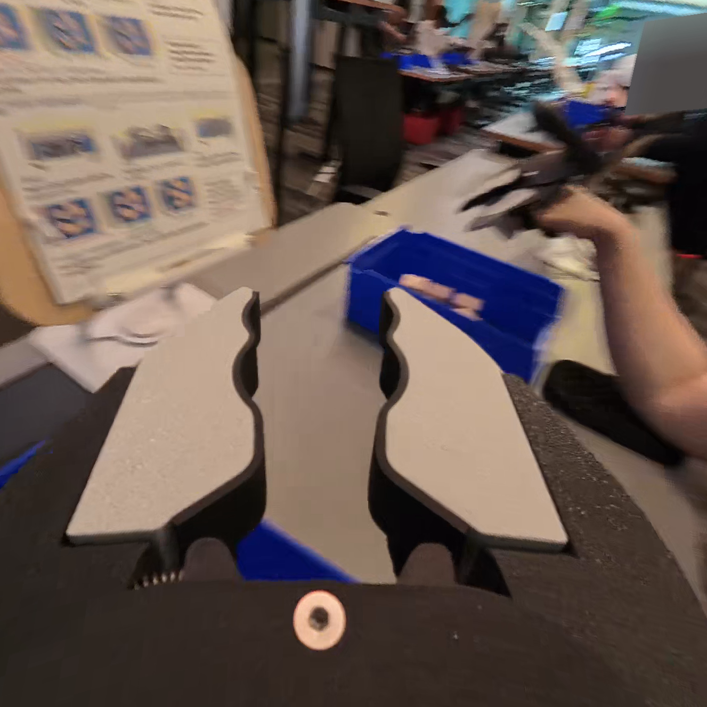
Point (295, 144) sits 3.91 m from the camera.
Between point (25, 489) and point (438, 228), the one that comes first in depth is point (25, 489).
In this image, the depth of point (380, 543) is roughly 0.42 m.
